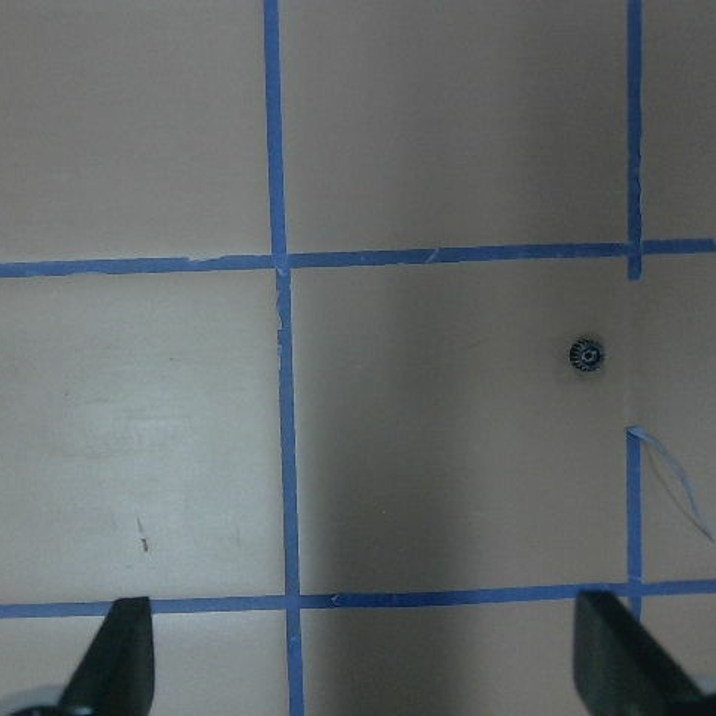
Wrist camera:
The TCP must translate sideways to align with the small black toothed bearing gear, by 18.0 centimeters to the right.
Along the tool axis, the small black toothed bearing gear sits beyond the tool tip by 32.4 centimeters.
